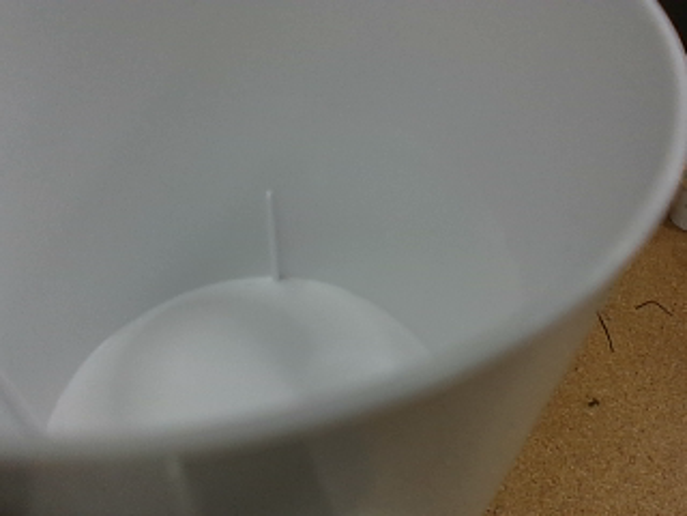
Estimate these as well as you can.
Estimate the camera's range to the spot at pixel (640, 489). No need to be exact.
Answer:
379 mm
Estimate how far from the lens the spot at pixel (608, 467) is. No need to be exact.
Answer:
389 mm
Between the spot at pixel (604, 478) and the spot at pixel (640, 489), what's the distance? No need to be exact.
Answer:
20 mm
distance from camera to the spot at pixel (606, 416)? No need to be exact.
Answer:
418 mm
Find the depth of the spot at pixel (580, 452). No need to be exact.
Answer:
396 mm
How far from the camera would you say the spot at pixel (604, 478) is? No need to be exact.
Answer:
383 mm
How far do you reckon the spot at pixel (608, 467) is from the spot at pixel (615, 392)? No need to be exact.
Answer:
60 mm
